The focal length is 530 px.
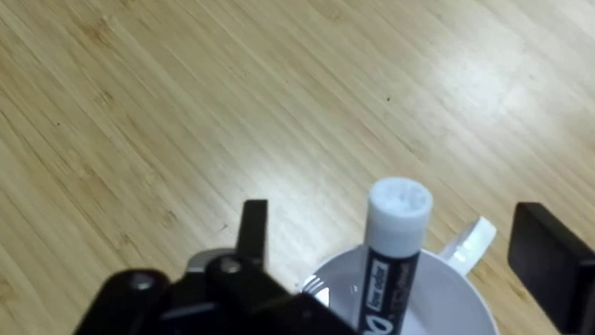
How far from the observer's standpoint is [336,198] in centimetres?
26.6

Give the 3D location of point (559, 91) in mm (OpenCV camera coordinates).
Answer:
(141, -41, 284)

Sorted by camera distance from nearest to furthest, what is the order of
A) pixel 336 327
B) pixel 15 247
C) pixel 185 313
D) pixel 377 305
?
1. pixel 336 327
2. pixel 185 313
3. pixel 377 305
4. pixel 15 247

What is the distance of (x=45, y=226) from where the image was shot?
0.259 meters

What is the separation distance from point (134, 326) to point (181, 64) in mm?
208

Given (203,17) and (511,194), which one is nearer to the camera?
(511,194)

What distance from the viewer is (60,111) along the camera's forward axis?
27.6 centimetres

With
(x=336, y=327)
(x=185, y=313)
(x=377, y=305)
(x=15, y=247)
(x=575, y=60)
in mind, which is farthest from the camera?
(x=575, y=60)

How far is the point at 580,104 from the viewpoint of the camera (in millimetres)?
282

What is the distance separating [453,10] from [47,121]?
0.752ft

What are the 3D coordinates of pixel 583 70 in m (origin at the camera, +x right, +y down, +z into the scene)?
(0.156, -0.053, 0.288)

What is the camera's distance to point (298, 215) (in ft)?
0.863

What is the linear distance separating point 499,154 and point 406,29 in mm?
85

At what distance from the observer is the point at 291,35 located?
291mm

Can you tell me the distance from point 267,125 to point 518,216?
0.146m

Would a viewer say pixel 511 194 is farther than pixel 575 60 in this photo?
No

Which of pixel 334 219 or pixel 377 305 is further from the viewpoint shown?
pixel 334 219

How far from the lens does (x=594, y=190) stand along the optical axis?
10.59 inches

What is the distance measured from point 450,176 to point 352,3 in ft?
0.365

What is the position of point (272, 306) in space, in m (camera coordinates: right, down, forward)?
(-0.005, 0.026, 0.098)

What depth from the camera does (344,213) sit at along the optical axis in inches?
10.38

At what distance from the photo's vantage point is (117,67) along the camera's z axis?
283mm

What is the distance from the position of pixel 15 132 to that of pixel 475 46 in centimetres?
25.0
